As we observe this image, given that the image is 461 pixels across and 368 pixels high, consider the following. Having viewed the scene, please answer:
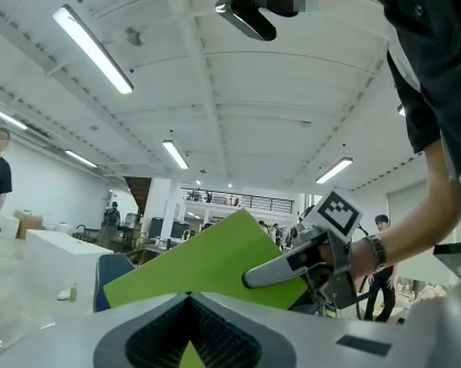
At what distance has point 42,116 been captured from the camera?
2009mm

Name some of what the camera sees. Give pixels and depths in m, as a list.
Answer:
- green book (205, 260): 0.204 m

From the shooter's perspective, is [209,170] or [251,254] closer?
[251,254]

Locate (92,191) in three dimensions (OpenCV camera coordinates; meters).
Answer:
(-4.303, 0.131, 4.084)

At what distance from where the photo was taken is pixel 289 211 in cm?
529.9

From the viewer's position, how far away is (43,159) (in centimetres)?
262.9

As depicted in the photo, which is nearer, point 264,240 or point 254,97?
point 264,240

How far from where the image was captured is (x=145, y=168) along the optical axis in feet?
14.984

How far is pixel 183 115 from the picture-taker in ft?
8.275

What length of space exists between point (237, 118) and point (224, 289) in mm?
2653

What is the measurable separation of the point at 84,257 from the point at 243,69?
281.7 cm

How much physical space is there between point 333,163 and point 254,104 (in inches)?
85.26

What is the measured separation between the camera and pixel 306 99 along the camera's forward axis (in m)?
2.056

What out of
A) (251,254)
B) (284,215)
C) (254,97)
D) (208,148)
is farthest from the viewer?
(284,215)

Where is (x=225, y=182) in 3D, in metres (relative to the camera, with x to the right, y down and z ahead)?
(-0.133, -0.049, 4.688)

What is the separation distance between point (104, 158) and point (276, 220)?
5.484 m

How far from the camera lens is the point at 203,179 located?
4697 mm

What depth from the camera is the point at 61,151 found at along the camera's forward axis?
119.23 inches
